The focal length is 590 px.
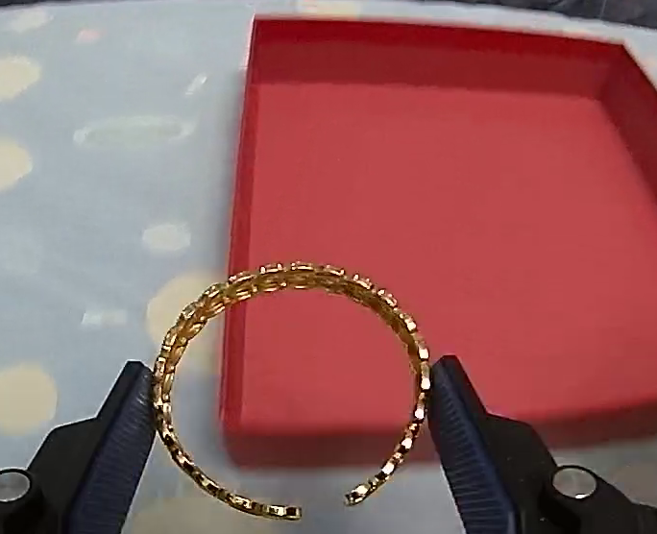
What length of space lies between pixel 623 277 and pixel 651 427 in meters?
0.091

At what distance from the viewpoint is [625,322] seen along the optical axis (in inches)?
10.27

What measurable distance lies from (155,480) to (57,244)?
131 mm

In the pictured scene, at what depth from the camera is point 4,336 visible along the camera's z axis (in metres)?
0.236

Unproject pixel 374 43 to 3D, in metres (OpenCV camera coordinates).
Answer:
(0.028, -0.131, 0.332)

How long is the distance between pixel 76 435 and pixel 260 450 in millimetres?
114

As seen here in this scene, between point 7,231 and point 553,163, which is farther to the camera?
point 553,163

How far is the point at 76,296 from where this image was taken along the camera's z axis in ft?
0.831

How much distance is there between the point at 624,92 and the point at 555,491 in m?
0.342

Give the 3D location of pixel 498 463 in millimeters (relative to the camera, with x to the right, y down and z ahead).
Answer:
(25, 29, 81)

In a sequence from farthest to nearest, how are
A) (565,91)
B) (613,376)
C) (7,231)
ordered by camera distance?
1. (565,91)
2. (7,231)
3. (613,376)

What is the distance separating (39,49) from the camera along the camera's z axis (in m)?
0.376

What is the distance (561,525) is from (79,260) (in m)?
0.250

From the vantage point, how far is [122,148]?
314mm

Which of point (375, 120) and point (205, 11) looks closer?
point (375, 120)

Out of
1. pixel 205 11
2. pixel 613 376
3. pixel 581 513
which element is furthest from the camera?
pixel 205 11

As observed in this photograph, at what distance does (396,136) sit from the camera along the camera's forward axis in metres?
0.329

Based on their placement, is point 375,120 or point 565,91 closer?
point 375,120

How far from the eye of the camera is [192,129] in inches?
12.86

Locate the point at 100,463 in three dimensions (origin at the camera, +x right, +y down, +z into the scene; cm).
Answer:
(-3.3, 3.0, 8.0)

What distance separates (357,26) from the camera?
32.2cm

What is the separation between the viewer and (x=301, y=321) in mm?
253

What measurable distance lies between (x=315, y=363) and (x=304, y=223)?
0.250ft
